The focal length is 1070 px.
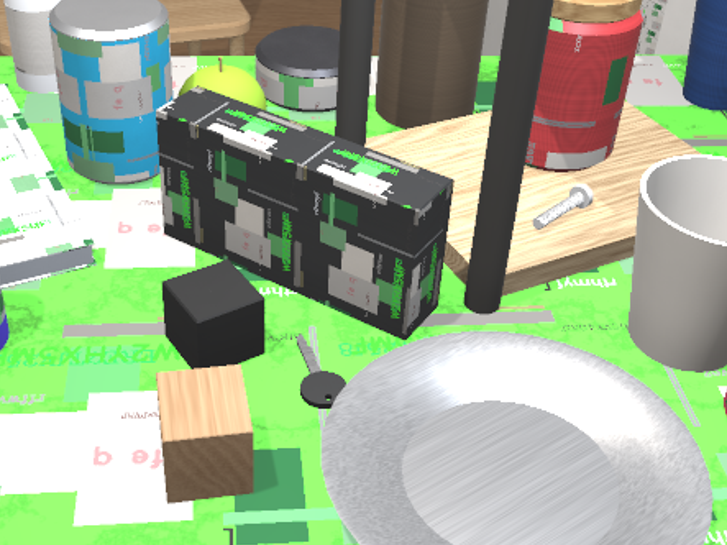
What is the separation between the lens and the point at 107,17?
2.177ft

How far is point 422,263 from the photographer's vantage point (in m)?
0.581

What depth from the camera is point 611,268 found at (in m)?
0.671

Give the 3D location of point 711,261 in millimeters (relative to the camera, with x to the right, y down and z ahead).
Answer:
(175, -5, 540)

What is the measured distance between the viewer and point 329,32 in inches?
33.07

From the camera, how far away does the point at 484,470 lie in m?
0.524

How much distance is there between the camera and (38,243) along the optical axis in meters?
0.630

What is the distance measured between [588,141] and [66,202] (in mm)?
339

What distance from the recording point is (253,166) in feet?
1.962

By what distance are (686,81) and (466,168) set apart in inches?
9.48

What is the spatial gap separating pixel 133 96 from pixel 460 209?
219mm

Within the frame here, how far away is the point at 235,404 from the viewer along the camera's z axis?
19.51 inches

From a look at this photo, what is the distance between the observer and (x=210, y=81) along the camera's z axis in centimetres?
71.9

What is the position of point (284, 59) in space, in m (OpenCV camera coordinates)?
(-0.059, -0.158, 0.797)

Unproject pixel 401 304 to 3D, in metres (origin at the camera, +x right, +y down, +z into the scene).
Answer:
(0.021, 0.018, 0.590)
